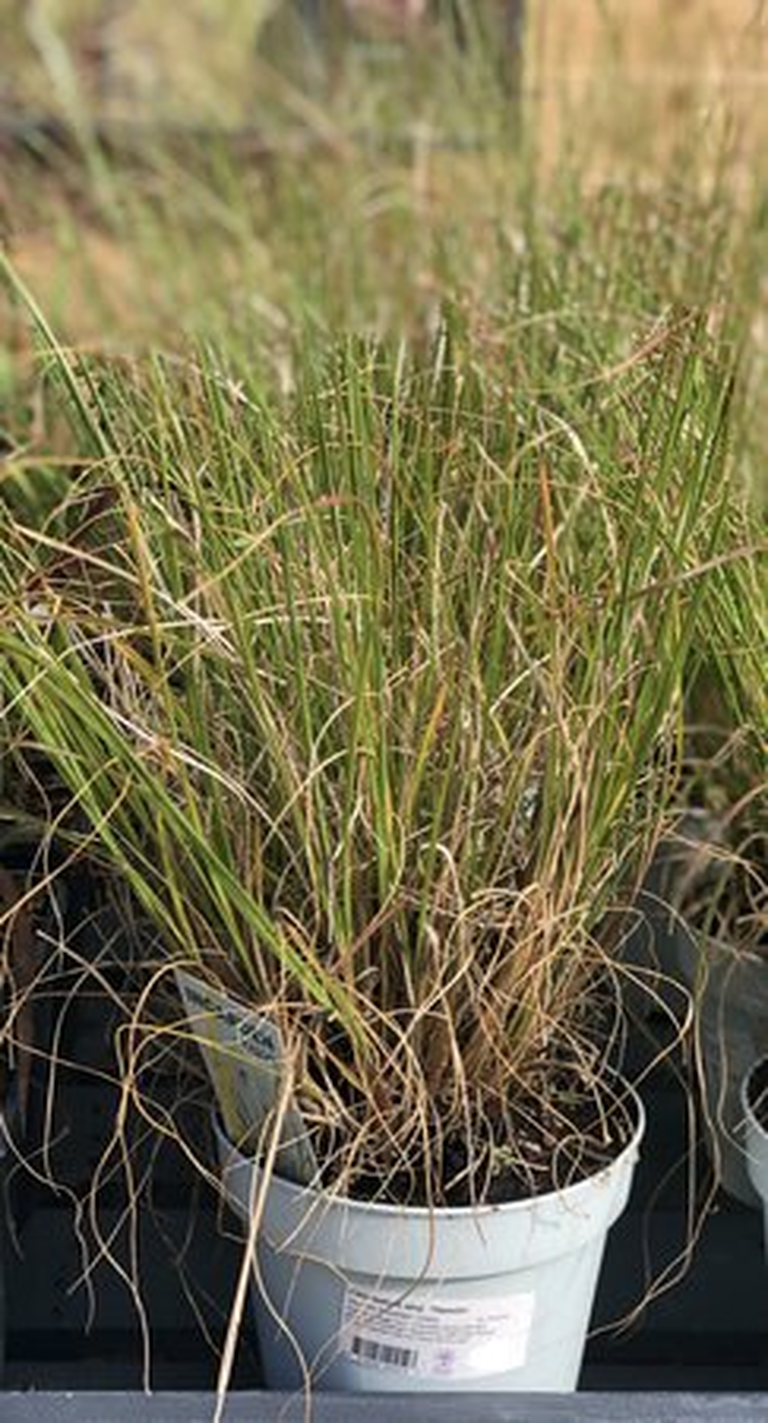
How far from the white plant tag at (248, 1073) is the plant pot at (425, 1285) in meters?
around 0.13 meters

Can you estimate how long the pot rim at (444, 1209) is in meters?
around 0.18 meters

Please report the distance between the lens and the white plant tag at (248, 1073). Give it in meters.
around 1.40 meters

